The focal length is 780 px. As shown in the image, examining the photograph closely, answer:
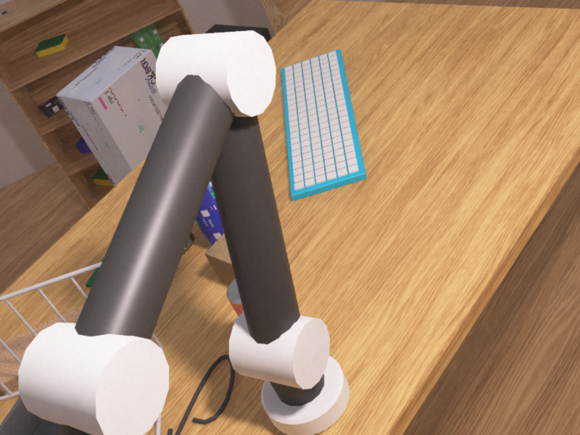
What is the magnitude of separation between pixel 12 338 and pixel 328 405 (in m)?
0.589

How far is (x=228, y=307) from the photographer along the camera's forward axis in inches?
46.32

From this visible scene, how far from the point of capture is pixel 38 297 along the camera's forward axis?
4.453 ft

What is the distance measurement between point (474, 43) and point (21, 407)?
1015mm

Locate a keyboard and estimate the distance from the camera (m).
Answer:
[320,127], 1.417 m

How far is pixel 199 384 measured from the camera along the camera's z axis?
1.082 m

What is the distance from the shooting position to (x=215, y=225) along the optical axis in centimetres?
122.8

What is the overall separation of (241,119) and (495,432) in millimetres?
1299

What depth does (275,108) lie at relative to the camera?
1.552 m

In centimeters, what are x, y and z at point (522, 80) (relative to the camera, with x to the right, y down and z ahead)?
(40.0, -23.5, 134.1)

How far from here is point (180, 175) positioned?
27.65 inches

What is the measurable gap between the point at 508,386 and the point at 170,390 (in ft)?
3.510

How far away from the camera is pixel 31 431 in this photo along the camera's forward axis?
1.112 meters

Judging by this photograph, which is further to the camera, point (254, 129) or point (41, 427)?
point (41, 427)

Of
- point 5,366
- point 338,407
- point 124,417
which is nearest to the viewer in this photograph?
point 124,417

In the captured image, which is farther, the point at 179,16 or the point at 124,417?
the point at 179,16

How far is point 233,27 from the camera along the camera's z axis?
2988mm

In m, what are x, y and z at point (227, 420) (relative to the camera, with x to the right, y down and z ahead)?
(-0.082, 0.265, 1.019)
